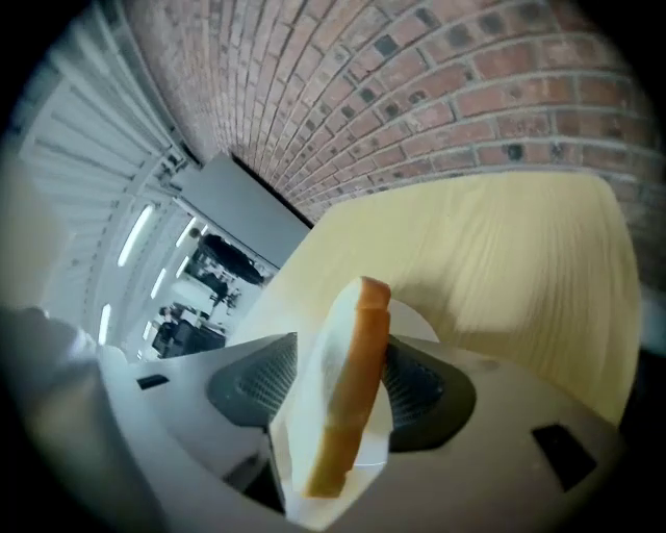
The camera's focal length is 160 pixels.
Find a white plate. Give the pixel, then the depth in mm. -> 418,316, 121 millimetres
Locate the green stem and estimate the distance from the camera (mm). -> Green stem not visible.
Checking: how far is pixel 290,339 from my camera right now? In mm, please. -> About 103 millimetres.
what's the real distance pixel 287,243 to pixel 259,255
In mm, please. -> About 290 millimetres.
